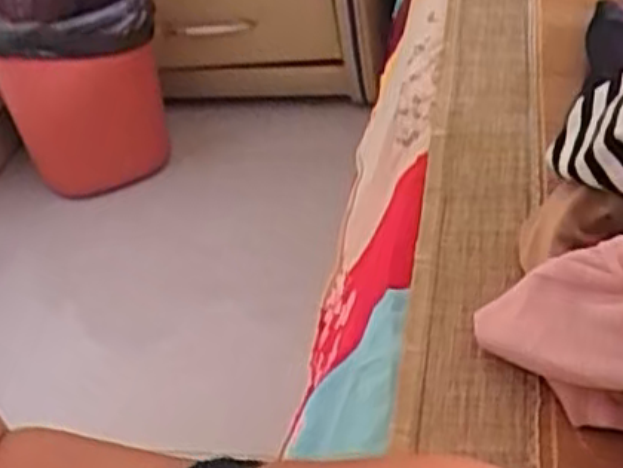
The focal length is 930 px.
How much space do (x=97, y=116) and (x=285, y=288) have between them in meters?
0.412

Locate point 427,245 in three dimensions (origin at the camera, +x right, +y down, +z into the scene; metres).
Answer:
(0.060, 0.006, 0.478)

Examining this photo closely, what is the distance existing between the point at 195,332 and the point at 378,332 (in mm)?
1096

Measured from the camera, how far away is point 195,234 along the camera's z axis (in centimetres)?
159.3

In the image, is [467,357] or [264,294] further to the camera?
[264,294]

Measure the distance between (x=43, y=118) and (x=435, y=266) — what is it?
101.2 cm

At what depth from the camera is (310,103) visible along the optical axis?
1.617 m

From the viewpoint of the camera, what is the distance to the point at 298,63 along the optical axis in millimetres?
1535

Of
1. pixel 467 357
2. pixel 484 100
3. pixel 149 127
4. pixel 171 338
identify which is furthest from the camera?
pixel 171 338

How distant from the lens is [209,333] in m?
1.559

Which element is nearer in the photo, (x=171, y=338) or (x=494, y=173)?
(x=494, y=173)

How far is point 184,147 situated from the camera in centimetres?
163.9

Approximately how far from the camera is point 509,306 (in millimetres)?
401

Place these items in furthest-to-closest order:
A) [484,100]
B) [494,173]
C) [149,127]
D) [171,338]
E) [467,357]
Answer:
[171,338]
[149,127]
[484,100]
[494,173]
[467,357]

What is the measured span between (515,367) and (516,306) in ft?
0.088

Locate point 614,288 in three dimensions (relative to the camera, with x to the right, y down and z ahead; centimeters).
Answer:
(11.8, 2.1, 35.6)

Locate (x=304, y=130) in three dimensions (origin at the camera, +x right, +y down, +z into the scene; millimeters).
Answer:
(-11, -179, 1629)

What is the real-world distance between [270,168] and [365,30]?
0.309 m

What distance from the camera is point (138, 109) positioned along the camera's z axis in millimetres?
1381

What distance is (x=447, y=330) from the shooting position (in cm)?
42.3

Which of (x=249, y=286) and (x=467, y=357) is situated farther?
(x=249, y=286)

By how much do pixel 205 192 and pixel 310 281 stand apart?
9.43 inches

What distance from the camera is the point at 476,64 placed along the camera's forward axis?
2.066ft
